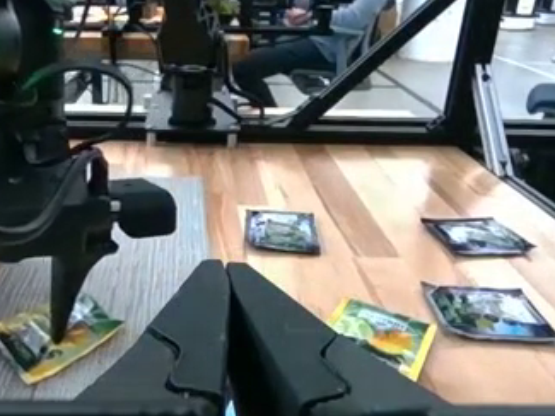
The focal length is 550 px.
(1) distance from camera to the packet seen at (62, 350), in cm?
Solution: Approximately 33.7 cm.
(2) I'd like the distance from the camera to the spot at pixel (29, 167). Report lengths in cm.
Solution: About 27.7 cm.
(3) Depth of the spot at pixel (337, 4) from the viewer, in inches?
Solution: Maybe 75.0 in.
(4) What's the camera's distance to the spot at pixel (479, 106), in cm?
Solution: Around 75.5 cm.
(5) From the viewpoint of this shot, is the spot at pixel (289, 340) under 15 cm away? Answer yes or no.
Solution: Yes.
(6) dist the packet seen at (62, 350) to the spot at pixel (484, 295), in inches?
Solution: Around 12.3 in, point to point.
